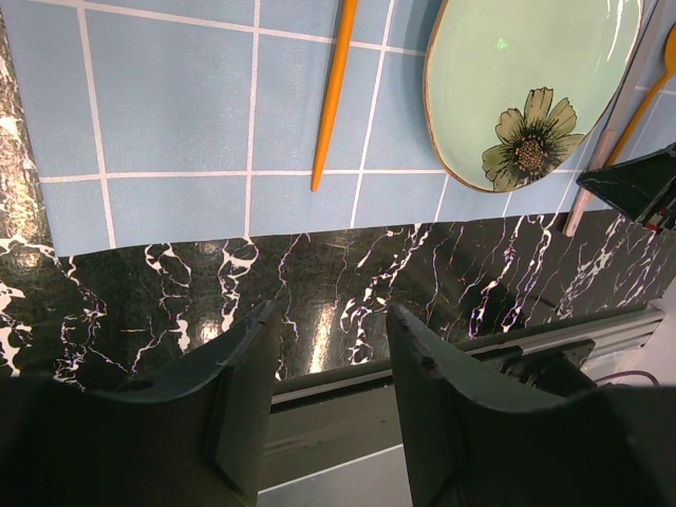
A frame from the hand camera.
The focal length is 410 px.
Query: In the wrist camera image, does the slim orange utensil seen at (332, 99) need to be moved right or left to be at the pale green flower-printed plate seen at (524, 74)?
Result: right
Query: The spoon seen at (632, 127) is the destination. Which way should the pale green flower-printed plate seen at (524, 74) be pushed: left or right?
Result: right
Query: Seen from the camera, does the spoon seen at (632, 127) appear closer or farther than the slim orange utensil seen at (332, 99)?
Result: farther
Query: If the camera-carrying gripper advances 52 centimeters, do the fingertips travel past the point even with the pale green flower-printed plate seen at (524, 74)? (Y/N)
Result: Y
